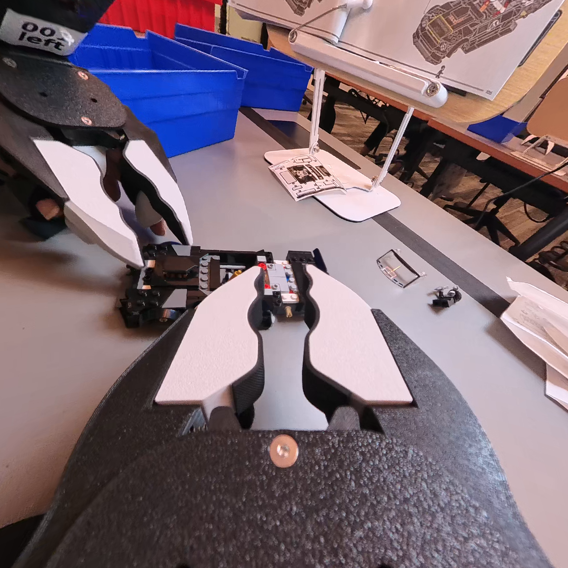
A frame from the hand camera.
**Camera-to-surface at 420,277 range?
(1) 15.8 centimeters (2) 29.6 centimeters (3) 8.4 centimeters**
(2)

**does the camera sit more than 10 centimeters from the surface at 208,96
(1) Yes (2) No**
(1)

**Quick one: depth of the surface at 499,450?
(1) 34.3 centimeters (2) 17.7 centimeters**
(2)

**From where this photo was taken, how far away is the surface at 357,402?
(1) 6.3 centimeters (2) 3.3 centimeters (3) 22.7 centimeters (4) 12.0 centimeters**
(1)

